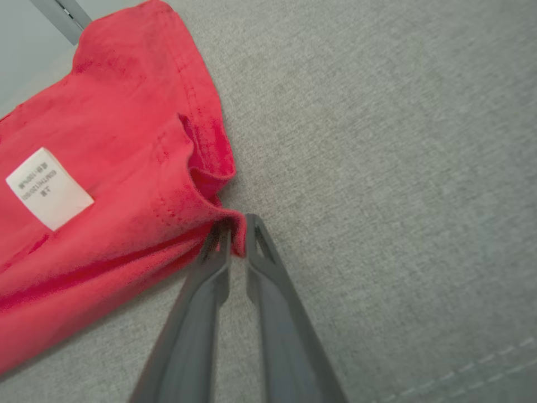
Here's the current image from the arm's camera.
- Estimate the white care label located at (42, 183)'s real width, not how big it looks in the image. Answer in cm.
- ~3.1 centimeters
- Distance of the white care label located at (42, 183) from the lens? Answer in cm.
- ~12.2 centimeters
